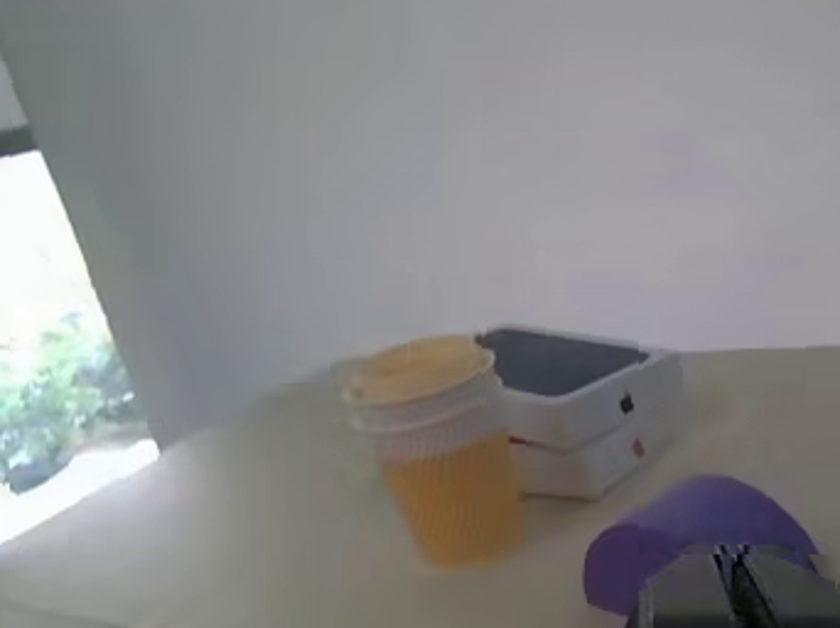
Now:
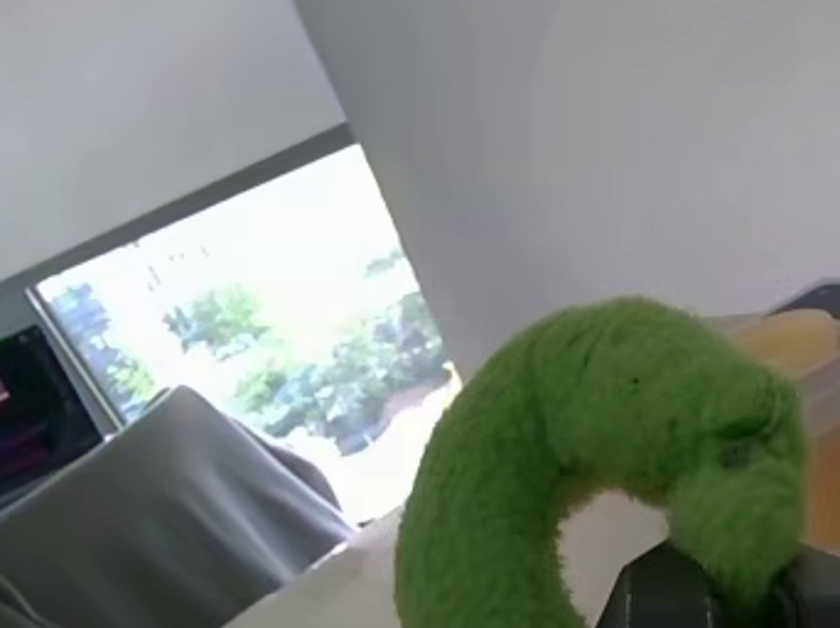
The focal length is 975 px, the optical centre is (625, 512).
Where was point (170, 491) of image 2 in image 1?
out of view
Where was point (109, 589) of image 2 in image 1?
out of view
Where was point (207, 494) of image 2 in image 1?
out of view
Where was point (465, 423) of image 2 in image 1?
moved
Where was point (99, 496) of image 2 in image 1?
out of view
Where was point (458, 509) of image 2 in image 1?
moved
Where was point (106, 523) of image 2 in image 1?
out of view
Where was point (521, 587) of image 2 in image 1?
moved
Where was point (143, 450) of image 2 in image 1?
out of view
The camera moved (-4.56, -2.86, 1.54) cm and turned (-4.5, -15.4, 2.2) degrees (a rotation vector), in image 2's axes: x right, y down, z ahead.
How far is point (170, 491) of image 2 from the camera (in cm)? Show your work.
Same point in image 1: out of view, so can't triangulate
Depth ≈ 98.3 cm
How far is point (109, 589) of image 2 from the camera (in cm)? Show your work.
Same point in image 1: out of view, so can't triangulate
Depth ≈ 92.5 cm
